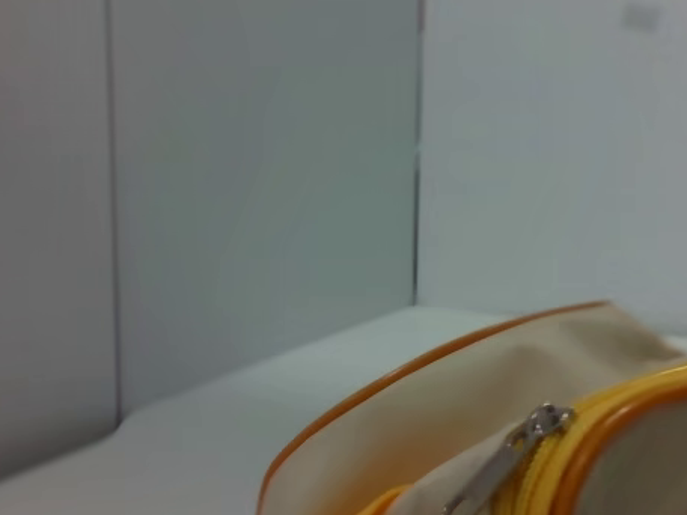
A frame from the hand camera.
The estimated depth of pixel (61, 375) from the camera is 513 mm.
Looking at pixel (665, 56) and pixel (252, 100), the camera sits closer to pixel (252, 100).
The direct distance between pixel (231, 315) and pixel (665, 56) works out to 408 mm.
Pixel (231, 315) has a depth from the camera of 645 mm.
